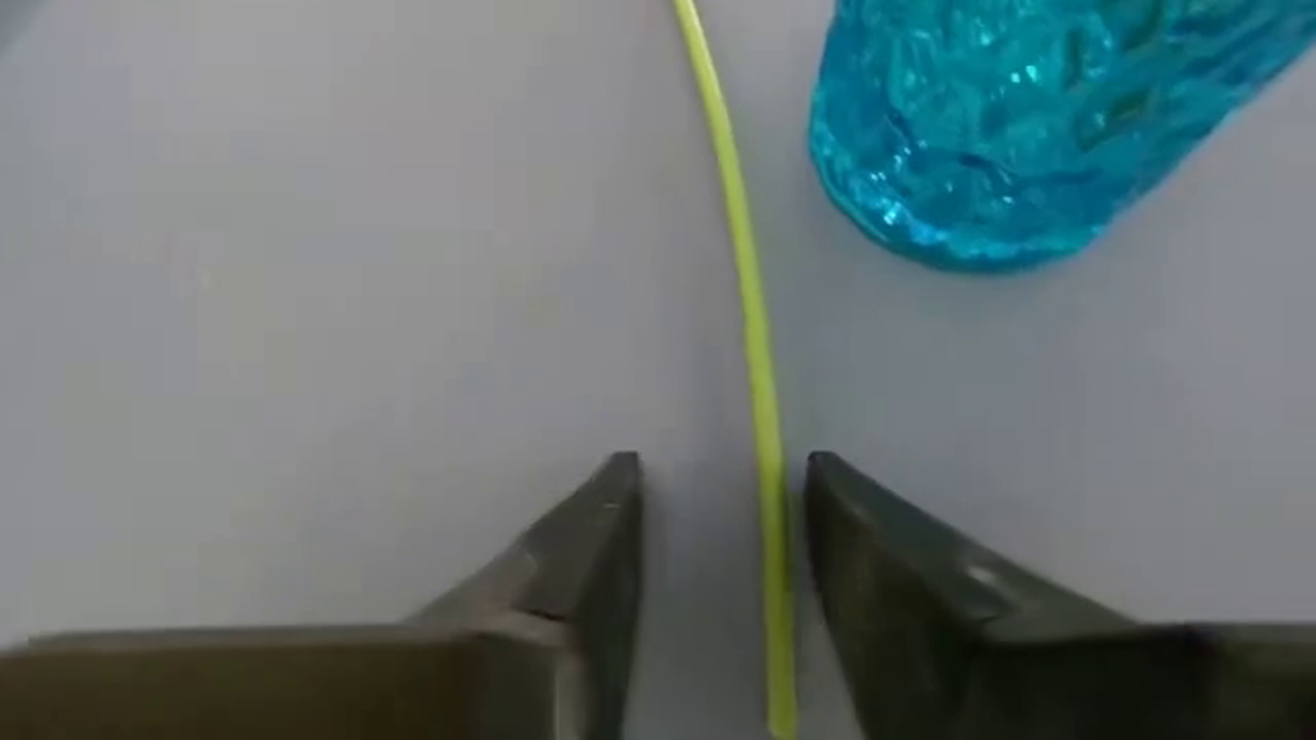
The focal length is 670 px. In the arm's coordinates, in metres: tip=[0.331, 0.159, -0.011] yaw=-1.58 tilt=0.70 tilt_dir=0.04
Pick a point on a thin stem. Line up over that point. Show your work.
Thin stem: pixel (757, 352)
Where the gripper would land: (726, 492)
Offset right in the picture ≈ 0.005 m
Offset up in the picture ≈ 0.020 m
Picture right, in the arm's axes = (cos(yaw), sin(yaw)) = (cos(-1.58), sin(-1.58)) = (-0.009, -1.000)
Picture up, in the arm's axes = (-sin(yaw), cos(yaw)) = (1.000, -0.009)
Move = offset right × picture right + offset up × picture up = 0.005 × (-0.009, -1.000) + 0.020 × (1.000, -0.009) = (0.020, -0.005) m
Target = tip + move = (0.331, 0.159) + (0.020, -0.005) = (0.351, 0.154) m
Distance to move = √(0.020² + (-0.005)²) = 0.021 m
Already lined up (within 0.02 m)? 0.021 ≥ 0.02, so no
